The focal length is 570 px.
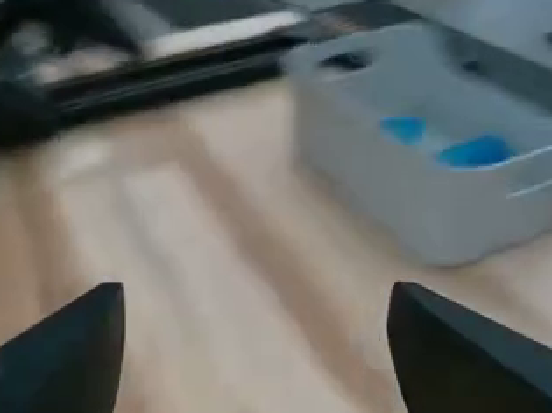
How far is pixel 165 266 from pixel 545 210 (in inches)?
9.53

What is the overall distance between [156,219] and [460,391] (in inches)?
13.57

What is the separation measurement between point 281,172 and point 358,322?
165 millimetres

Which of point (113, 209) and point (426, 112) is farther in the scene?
point (426, 112)

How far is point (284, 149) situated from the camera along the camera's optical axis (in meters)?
0.494

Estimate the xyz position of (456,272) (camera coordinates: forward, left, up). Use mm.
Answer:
(374, -111, -42)

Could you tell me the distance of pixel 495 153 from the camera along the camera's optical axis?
0.438 metres

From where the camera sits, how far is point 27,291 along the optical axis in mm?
348

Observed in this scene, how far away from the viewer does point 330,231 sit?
0.404 metres

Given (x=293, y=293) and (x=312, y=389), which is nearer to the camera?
(x=312, y=389)

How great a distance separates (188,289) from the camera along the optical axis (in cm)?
35.5

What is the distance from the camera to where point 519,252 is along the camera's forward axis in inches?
15.38

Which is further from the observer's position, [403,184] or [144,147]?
[144,147]

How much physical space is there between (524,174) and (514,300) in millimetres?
76

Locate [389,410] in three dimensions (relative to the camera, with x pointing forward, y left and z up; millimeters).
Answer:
(292, -56, -102)

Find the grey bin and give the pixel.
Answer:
(444, 156)

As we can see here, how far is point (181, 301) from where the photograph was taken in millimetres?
346

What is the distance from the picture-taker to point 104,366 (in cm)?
8.7
